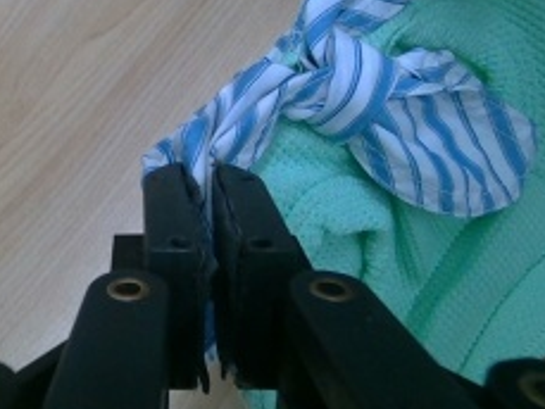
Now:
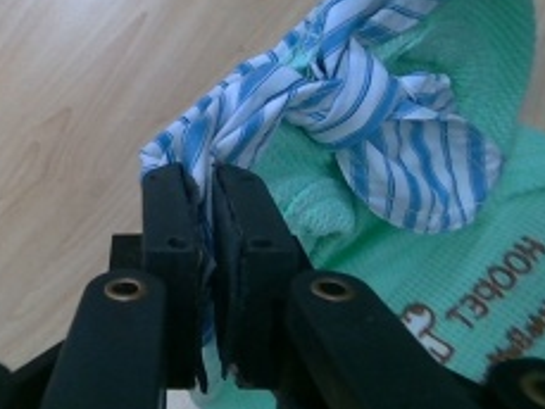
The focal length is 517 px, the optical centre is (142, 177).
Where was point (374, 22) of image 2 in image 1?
moved
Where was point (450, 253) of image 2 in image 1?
hidden
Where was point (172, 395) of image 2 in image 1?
hidden
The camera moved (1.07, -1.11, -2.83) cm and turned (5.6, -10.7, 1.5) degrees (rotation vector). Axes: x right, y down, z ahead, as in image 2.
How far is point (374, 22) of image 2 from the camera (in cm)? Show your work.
Same point in image 1: it moved, so can't triangulate
Estimated depth ≈ 11.2 cm
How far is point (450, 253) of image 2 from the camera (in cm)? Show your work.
Same point in image 1: hidden, so can't triangulate
Estimated depth ≈ 19.3 cm
